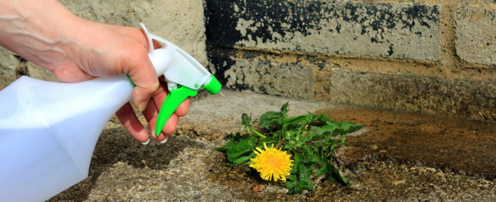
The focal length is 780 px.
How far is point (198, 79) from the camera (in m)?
0.885
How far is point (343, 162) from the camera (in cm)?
98.1
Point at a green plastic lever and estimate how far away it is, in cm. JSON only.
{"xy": [172, 105], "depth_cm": 88.9}
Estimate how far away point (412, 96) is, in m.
1.140
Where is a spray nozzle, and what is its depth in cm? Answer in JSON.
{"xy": [177, 76], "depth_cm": 87.6}
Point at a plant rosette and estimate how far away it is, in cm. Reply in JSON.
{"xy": [289, 145], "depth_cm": 97.2}
